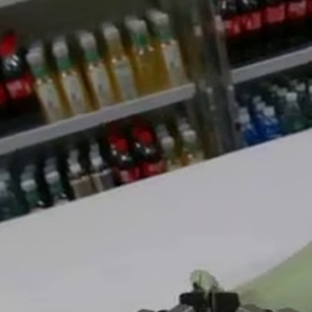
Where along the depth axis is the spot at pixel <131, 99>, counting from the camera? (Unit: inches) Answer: 49.9 inches.
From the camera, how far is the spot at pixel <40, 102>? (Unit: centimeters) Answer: 123.0 centimeters.
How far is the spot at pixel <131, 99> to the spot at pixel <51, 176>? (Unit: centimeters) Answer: 32.7 centimeters.
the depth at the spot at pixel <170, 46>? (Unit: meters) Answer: 1.238 meters.
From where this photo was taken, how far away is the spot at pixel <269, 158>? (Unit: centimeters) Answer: 56.1 centimeters.
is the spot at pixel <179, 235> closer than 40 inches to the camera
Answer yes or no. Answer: Yes.
